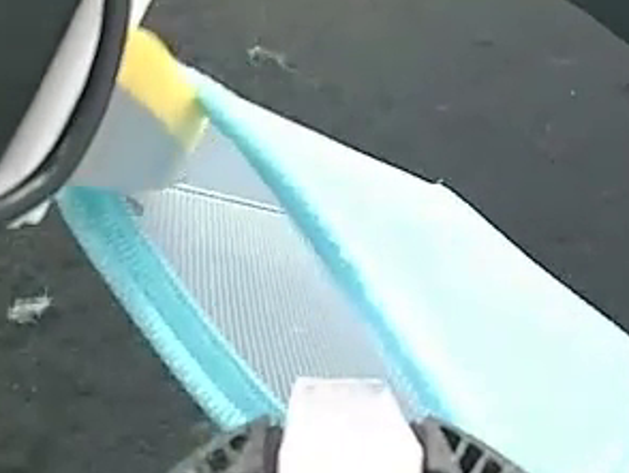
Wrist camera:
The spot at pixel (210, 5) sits 43.4 cm from the camera.
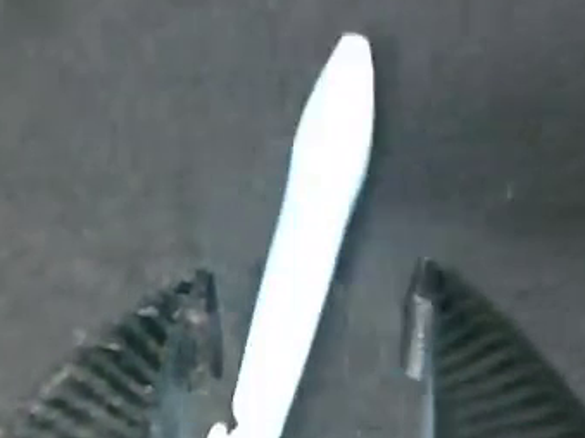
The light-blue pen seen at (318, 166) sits 13.0 cm from the camera.
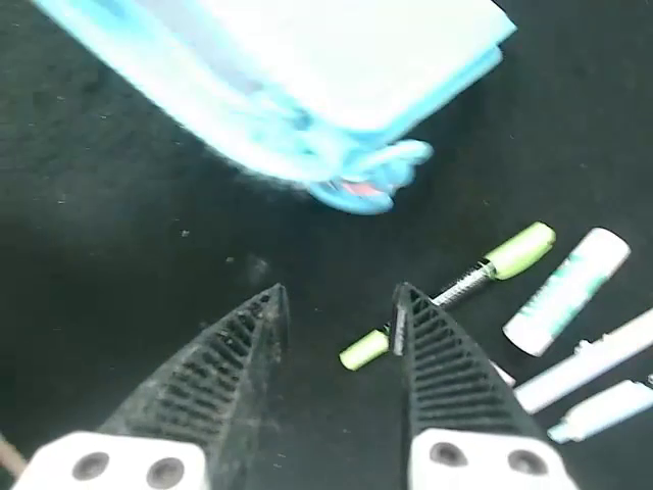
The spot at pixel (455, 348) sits 10.4 cm from the camera.
